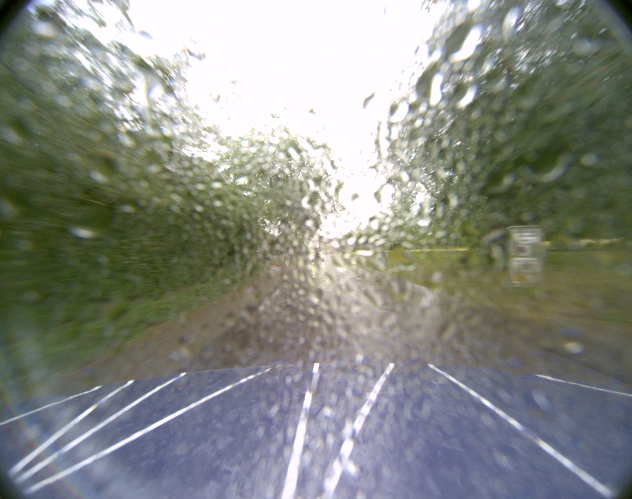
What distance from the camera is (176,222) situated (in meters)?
5.39

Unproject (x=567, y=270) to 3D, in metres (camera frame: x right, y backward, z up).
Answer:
(8.88, -7.78, -0.75)

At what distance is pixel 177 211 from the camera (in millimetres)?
5357

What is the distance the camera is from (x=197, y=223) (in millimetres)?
6326

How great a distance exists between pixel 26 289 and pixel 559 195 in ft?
36.8

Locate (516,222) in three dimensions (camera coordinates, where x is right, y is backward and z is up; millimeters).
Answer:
(7276, -8012, 963)

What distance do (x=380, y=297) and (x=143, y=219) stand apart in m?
7.16

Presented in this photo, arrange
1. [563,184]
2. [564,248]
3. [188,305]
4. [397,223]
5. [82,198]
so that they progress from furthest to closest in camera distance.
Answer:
[397,223] → [564,248] → [563,184] → [188,305] → [82,198]

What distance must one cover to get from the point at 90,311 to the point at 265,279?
8.43 metres

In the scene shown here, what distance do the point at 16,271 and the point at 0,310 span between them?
0.51 metres

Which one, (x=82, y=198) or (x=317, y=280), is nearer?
(x=82, y=198)

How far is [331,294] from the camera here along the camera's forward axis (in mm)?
8368

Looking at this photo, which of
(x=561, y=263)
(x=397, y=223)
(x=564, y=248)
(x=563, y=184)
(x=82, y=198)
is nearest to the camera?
(x=82, y=198)

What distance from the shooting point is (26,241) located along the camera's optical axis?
284 cm

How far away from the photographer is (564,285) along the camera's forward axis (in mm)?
6306

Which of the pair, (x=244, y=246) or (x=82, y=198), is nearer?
(x=82, y=198)

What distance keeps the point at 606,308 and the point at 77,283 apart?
9.89 meters

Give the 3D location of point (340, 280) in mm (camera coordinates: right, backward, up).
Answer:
(1338, -11892, -1690)

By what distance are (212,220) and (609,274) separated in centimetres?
1266

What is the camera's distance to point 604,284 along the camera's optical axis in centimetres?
587

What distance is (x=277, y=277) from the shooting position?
45.1 feet

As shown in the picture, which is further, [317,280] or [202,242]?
[317,280]

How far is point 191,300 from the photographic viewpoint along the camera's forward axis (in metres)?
5.70
